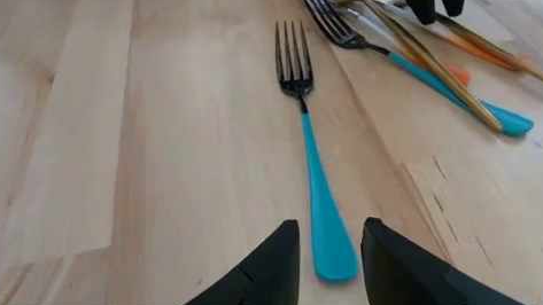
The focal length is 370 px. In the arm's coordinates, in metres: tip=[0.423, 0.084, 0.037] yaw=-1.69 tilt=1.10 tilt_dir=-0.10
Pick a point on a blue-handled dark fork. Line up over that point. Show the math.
Blue-handled dark fork: at (333, 252)
Spot straight below the gripper: (329, 301)
Gap right in the image ≈ 0.002 m
Gap up in the image ≈ 0.019 m
Image right, in the arm's axes = (cos(yaw), sin(yaw)) = (cos(-1.69), sin(-1.69)) = (-0.119, -0.993)
Image up, in the arm's axes = (-sin(yaw), cos(yaw)) = (0.993, -0.119)
Move = gap right × image right + gap up × image up = 0.002 × (-0.119, -0.993) + 0.019 × (0.993, -0.119) = (0.019, -0.004) m
New position = tip + move = (0.423, 0.084) + (0.019, -0.004) = (0.442, 0.080) m
Length of the move = √(0.019² + (-0.004)²) = 0.019 m
Lined up before the move (within 0.02 m)? 0.019 < 0.02, so yes
